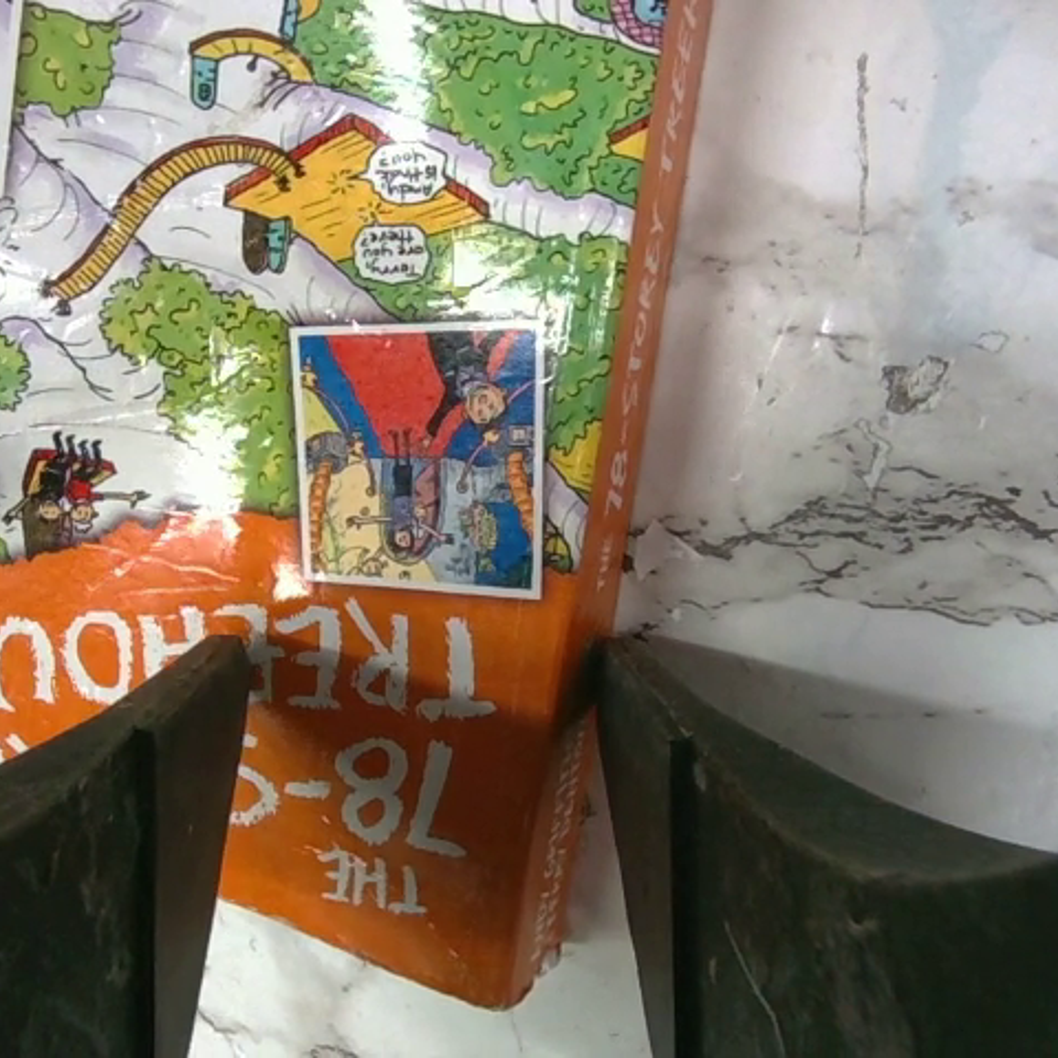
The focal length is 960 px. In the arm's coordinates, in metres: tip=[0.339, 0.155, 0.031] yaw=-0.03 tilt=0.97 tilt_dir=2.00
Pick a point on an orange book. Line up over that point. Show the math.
Orange book: at (274, 342)
Going straight down, the gripper lands at: (415, 653)
Error right in the picture ≈ -0.011 m
Error up in the picture ≈ 0.047 m
Picture right, in the arm's axes = (cos(yaw), sin(yaw)) = (cos(-0.03), sin(-0.03)) = (1.000, -0.030)
Picture up, in the arm's axes = (-sin(yaw), cos(yaw)) = (0.030, 1.000)
Move = error right * picture right + error up * picture up = -0.011 * (1.000, -0.030) + 0.047 * (0.030, 1.000) = (-0.010, 0.047) m
Goal = tip + move = (0.339, 0.155) + (-0.010, 0.047) = (0.329, 0.202) m
Distance to move = sqrt((-0.010)^2 + 0.047^2) = 0.048 m
Lined up to begin with (within 0.02 m)? 0.048 >= 0.02, so no
